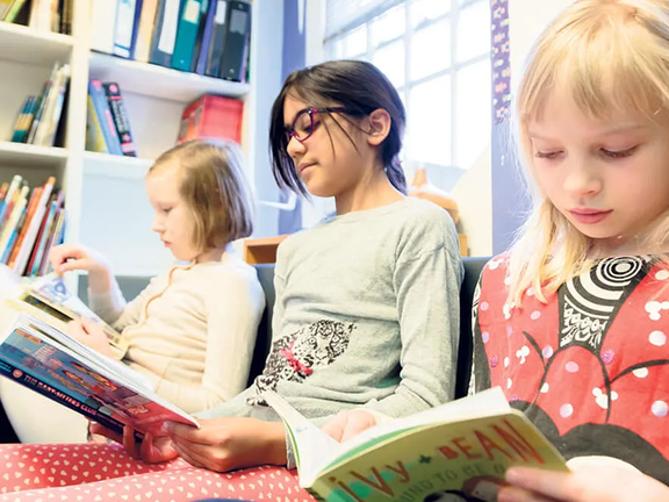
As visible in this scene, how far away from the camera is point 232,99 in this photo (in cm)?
235

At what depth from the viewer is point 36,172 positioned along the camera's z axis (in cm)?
210

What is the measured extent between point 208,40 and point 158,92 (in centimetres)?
28

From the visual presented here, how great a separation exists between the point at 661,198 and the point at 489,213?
1.16 m

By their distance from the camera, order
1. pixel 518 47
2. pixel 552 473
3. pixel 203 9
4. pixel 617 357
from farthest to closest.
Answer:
pixel 203 9 → pixel 518 47 → pixel 617 357 → pixel 552 473

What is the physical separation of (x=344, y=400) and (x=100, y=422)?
33 cm

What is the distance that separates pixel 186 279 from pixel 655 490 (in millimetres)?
959

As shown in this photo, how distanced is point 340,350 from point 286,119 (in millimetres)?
413

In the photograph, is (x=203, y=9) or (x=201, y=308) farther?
(x=203, y=9)

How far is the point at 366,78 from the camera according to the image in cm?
104

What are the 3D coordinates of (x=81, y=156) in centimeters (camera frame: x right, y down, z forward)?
(-78, -29, 194)

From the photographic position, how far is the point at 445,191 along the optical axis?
6.74 feet

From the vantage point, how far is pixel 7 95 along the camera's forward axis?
211 centimetres

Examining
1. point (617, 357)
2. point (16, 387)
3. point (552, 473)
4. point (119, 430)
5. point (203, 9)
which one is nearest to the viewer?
point (552, 473)

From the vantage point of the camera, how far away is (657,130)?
60cm

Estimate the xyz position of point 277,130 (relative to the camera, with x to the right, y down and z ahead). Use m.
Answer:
(-0.10, -0.21, 1.13)

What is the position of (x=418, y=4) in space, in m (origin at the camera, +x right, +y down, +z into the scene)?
(0.30, -0.89, 2.29)

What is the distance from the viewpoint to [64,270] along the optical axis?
1.35 meters

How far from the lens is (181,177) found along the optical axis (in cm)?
129

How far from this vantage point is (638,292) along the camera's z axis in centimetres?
61

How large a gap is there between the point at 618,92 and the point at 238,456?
57cm

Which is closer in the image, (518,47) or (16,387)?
(16,387)

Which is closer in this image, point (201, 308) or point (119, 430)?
point (119, 430)
